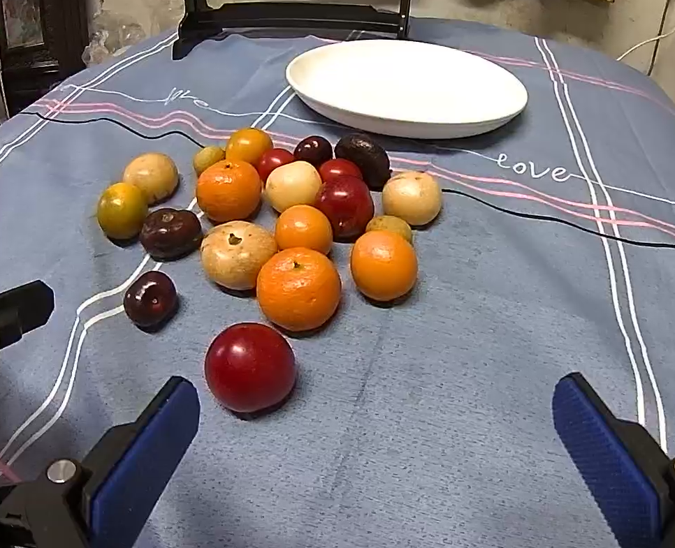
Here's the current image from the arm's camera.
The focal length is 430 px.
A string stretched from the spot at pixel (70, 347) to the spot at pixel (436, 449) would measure 8 inches.
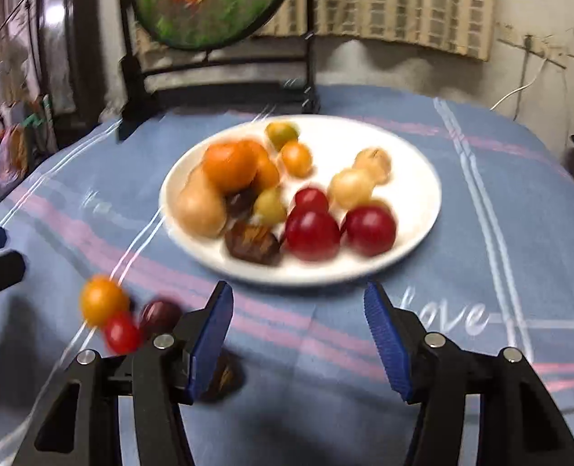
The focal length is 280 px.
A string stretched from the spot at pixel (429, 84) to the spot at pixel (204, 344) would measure 42 inches.
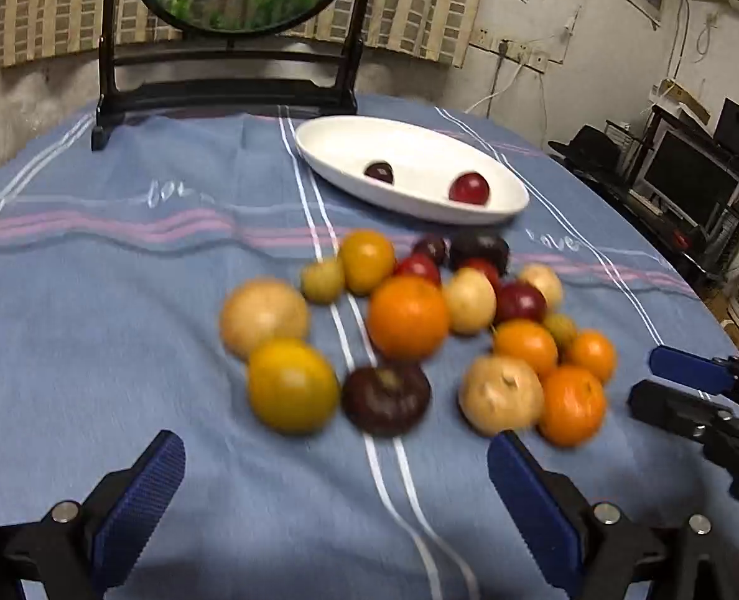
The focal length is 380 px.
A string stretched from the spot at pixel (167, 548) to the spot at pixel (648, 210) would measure 55 inches.
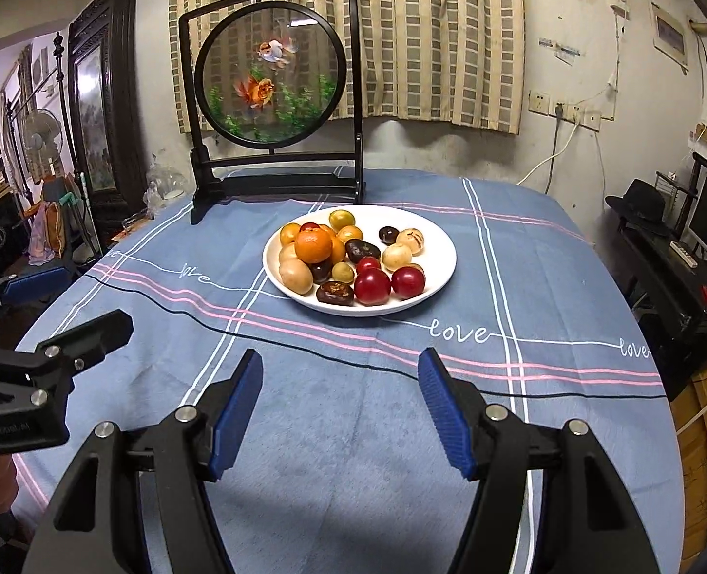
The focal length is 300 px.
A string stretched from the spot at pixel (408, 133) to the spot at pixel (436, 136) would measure 4 inches.
